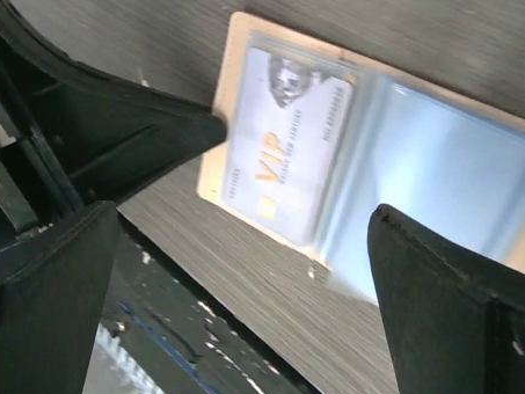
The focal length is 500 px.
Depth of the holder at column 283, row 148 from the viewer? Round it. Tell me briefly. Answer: The camera is 24cm from the holder at column 283, row 148.
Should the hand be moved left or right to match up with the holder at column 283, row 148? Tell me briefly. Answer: For the holder at column 283, row 148, it's right.
